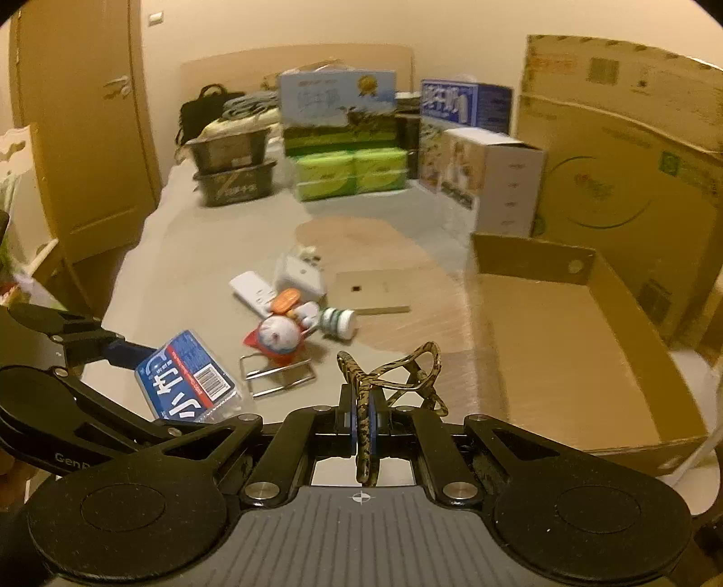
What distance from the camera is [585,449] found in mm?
244

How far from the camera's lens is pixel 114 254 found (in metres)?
1.634

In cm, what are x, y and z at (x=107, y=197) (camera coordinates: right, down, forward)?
(-146.4, -66.7, 145.5)

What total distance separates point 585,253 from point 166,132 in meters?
1.920

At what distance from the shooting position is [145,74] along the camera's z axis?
115.9 cm

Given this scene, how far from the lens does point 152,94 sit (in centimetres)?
124.7

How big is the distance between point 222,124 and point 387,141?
0.790 meters

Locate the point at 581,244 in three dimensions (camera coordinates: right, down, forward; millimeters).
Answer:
(347, -107, 443)

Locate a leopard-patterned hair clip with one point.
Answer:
(393,375)

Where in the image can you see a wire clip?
[280,375]

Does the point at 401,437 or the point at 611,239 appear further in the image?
the point at 611,239

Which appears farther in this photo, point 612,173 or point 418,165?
point 418,165

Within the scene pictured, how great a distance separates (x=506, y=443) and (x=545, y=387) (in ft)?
0.918

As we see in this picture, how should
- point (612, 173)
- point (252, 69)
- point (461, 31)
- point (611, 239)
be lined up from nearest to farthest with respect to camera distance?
point (612, 173), point (611, 239), point (461, 31), point (252, 69)

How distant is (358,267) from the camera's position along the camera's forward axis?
491 millimetres

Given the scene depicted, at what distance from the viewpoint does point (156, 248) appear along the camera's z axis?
57.6cm

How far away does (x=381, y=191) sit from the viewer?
757mm

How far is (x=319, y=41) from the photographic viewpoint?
139.4 cm

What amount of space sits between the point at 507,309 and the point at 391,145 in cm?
54.5
